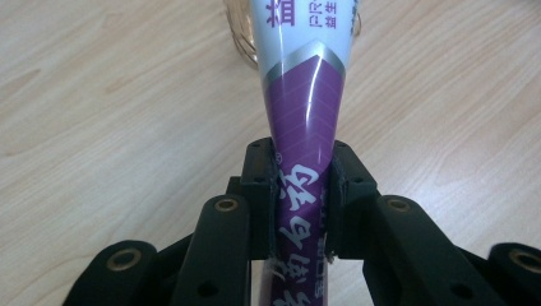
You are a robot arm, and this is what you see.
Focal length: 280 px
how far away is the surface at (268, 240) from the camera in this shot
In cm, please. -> 8.0 cm
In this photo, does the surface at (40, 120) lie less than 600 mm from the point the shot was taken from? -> yep
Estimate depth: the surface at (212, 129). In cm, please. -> 22.3 cm
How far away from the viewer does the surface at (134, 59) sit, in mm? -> 237 mm
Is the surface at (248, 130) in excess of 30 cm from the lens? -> nope
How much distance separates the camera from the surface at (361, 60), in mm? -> 236 mm
